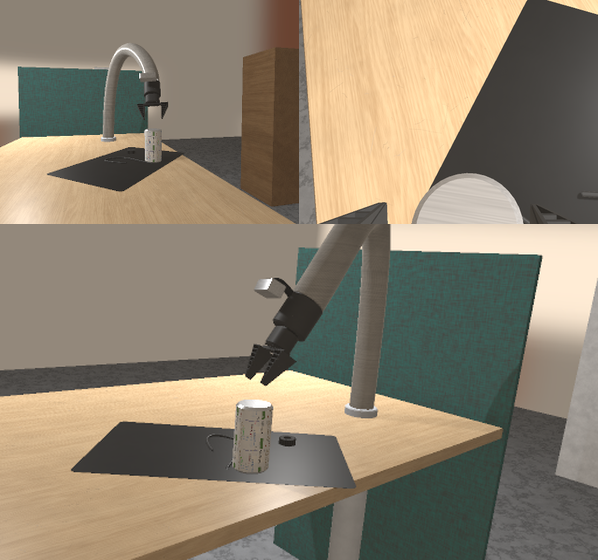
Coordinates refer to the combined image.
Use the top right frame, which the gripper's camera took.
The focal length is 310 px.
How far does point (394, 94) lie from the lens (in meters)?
0.367

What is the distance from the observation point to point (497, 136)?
0.326 meters

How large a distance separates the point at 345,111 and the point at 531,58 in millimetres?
224

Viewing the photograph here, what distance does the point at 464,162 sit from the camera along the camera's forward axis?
12.59 inches

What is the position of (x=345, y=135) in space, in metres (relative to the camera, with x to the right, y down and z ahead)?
(-0.112, 0.026, 0.355)

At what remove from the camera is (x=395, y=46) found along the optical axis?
1.304ft

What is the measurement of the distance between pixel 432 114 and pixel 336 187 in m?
0.122

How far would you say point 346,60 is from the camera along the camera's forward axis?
1.311 ft

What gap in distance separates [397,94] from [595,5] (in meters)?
0.271

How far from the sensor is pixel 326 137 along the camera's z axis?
0.357 metres

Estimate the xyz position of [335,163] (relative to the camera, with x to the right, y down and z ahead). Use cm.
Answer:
(-11.7, 5.5, 34.2)

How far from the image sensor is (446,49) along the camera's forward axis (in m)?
0.384

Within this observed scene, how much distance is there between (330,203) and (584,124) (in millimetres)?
271

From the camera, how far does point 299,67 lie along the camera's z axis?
137.5 centimetres
